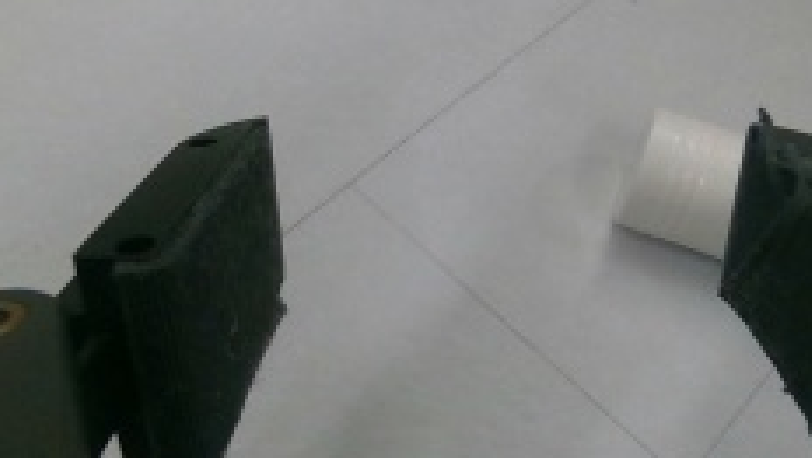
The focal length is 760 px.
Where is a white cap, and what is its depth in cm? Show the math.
Position in the image: (680, 190)
Opposite edges: (666, 240), (705, 124)
Size in the image = sqrt((705 - 666)^2 + (240 - 124)^2) = 122 px
Physical size ≈ 2.4 cm
Distance = focal length * physical size / size in the image = 760 * 2.4 / 122 = 15.0 cm
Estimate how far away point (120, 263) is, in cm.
7.4
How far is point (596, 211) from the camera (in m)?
0.167
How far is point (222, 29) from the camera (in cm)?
18.6
